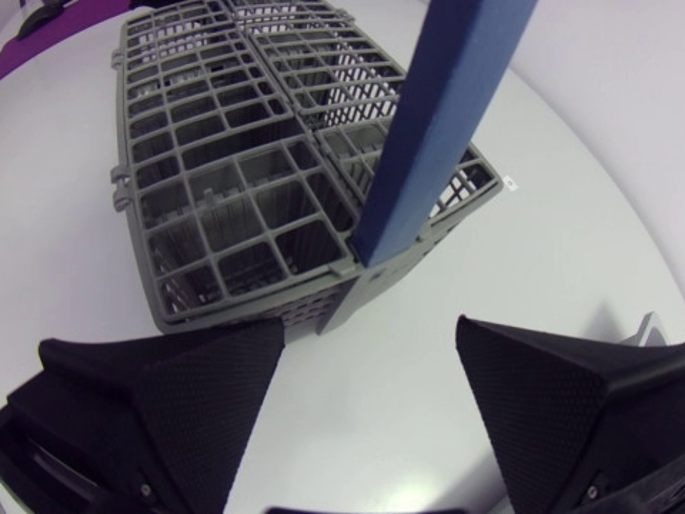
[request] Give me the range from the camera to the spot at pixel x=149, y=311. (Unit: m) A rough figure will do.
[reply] 0.19 metres.
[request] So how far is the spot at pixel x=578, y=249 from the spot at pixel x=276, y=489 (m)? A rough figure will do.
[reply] 0.37 metres.
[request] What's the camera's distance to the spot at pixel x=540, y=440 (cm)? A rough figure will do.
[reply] 5 centimetres.
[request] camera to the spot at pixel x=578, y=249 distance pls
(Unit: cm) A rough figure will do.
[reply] 30 centimetres.
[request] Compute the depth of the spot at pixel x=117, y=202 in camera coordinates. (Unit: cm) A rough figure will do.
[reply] 10 centimetres.
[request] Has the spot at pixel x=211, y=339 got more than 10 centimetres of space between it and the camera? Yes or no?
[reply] No.
